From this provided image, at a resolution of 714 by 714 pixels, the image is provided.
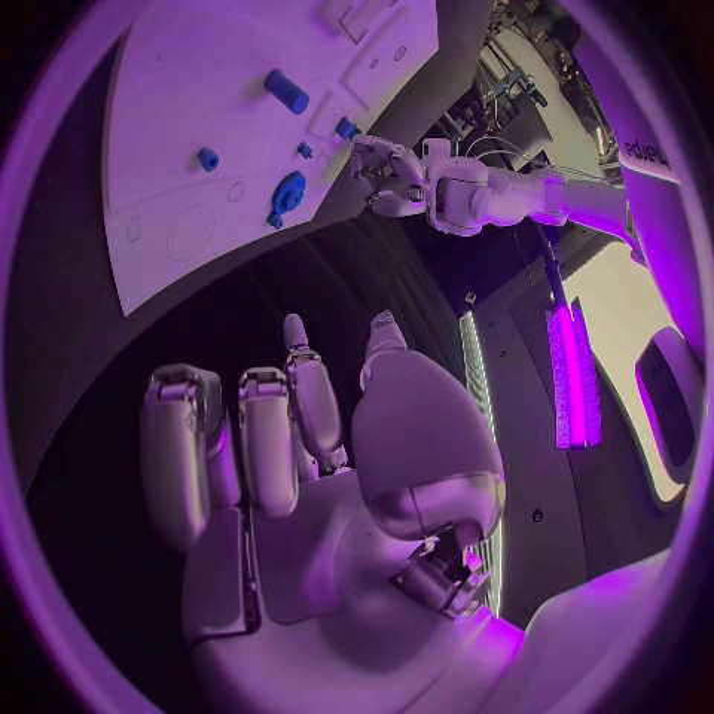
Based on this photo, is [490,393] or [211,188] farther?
[490,393]

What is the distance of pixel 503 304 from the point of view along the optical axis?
2119 mm

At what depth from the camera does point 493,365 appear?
5.675 ft

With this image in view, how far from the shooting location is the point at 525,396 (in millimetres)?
1236

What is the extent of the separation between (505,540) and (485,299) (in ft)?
8.373

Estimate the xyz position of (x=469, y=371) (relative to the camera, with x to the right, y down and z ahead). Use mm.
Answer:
(1291, 128, 1965)

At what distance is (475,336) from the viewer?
2.231 metres

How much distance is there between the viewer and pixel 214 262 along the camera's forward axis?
244mm

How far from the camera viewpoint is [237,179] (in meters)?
0.165

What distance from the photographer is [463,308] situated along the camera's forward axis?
2670 millimetres

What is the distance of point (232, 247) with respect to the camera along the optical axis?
250 millimetres

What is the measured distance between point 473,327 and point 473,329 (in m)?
0.034

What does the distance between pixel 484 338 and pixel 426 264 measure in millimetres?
1163

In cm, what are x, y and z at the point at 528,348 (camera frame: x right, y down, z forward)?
(165.6, -5.7, 143.2)

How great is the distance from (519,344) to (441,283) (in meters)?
1.370

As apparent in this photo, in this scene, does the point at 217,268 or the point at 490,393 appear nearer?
the point at 217,268

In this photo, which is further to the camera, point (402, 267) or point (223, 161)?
point (402, 267)

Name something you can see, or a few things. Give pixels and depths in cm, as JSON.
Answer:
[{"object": "gear", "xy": [287, 192], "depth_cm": 24.4}]
